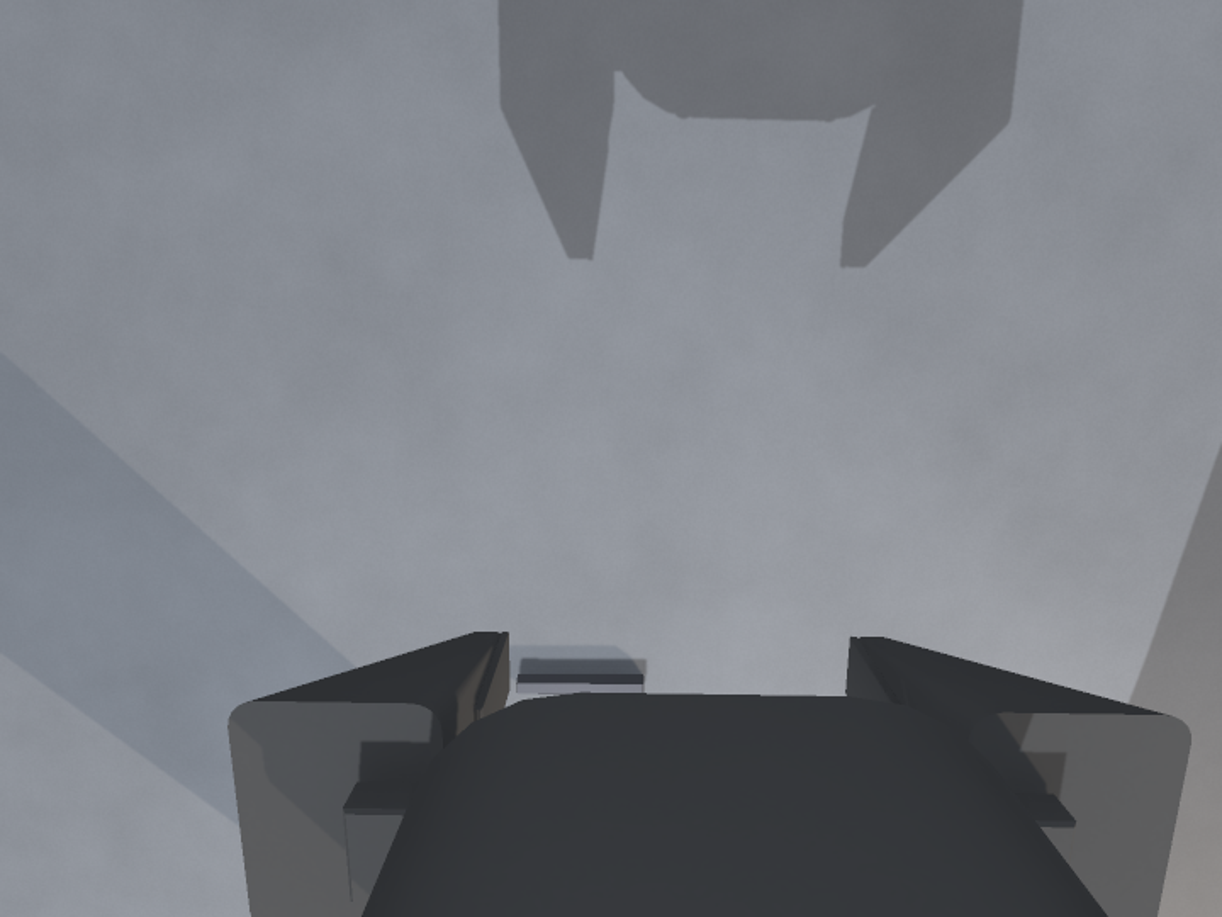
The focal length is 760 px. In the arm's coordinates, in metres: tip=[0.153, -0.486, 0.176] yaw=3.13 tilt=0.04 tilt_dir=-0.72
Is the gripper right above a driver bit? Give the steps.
Driver bit: at (579, 683)
Going straight down, the gripper lands at: (667, 532)
Offset right in the picture ≈ -0.025 m
Offset up in the picture ≈ -0.045 m
Picture right, in the arm's axes = (cos(yaw), sin(yaw)) = (cos(3.13), sin(3.13)) = (-1.000, 0.012)
Picture up, in the arm's axes = (-sin(yaw), cos(yaw)) = (-0.012, -1.000)
Move = offset right · picture right + offset up · picture up = -0.025 · (-1.000, 0.012) + (-0.045) · (-0.012, -1.000) = (0.026, 0.045) m
Goal = tip + move = (0.153, -0.486) + (0.026, 0.045) = (0.179, -0.441) m
Length of the move = √(0.026² + 0.045²) = 0.052 m
Lined up (within 0.02 m)? 0.052 ≥ 0.02, so no
